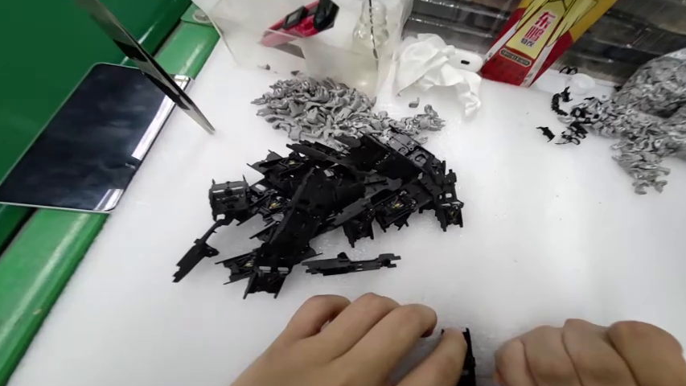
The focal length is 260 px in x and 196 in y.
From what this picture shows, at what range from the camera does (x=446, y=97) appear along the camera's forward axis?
0.242 meters

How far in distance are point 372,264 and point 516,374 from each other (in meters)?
0.109

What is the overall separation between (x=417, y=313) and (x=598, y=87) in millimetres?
417

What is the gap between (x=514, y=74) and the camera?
248 mm

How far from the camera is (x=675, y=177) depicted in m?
0.201

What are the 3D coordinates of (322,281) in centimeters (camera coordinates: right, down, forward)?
(-1.3, 7.9, 17.2)

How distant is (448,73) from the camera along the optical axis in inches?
8.91

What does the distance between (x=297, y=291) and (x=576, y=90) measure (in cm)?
41.8

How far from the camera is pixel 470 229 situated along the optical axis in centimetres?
18.7

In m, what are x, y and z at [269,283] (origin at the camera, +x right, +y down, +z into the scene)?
(-0.044, 0.075, 0.165)

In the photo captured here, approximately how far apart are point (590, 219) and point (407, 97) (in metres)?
0.222

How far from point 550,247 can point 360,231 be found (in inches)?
6.25

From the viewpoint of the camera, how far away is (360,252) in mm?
182

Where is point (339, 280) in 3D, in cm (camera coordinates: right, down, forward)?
(-0.2, 7.9, 17.1)

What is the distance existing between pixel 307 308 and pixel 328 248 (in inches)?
2.09

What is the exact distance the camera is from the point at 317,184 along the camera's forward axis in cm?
15.9

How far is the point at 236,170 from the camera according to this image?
0.211 meters

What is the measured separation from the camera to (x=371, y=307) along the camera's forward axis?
127 millimetres
